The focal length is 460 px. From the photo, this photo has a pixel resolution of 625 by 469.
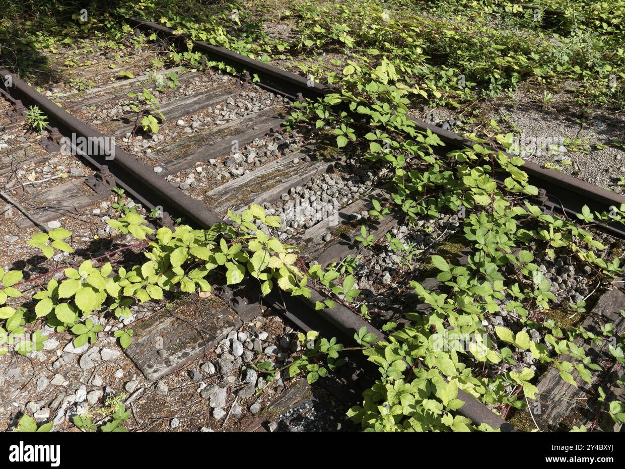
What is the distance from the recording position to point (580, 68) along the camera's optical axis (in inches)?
276

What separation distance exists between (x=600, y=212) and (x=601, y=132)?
2046 millimetres

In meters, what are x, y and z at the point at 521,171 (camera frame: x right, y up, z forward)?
(1.90, 0.58, 4.16)

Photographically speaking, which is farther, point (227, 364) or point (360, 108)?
point (360, 108)

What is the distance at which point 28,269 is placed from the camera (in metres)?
3.50

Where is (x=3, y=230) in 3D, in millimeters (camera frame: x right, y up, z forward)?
(-2608, 30, 3854)

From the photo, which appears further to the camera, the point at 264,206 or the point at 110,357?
the point at 264,206

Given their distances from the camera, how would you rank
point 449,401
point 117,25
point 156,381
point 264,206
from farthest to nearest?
1. point 117,25
2. point 264,206
3. point 156,381
4. point 449,401

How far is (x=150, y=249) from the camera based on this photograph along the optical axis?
3598 mm

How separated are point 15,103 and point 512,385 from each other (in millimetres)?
6029

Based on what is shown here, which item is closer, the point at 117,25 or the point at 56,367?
the point at 56,367

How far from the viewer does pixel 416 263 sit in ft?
12.1

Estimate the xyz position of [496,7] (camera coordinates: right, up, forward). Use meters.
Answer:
(3.79, 4.69, 9.45)

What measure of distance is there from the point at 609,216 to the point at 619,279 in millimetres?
622

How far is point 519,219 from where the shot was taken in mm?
4068

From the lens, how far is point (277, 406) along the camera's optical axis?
2.69m

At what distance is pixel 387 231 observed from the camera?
158 inches

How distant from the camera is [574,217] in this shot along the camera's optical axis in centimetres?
408

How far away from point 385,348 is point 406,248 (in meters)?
1.28

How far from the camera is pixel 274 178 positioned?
14.8ft

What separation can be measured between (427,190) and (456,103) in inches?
85.7

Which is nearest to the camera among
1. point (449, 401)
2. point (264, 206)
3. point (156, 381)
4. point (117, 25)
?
point (449, 401)

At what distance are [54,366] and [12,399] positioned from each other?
26 cm
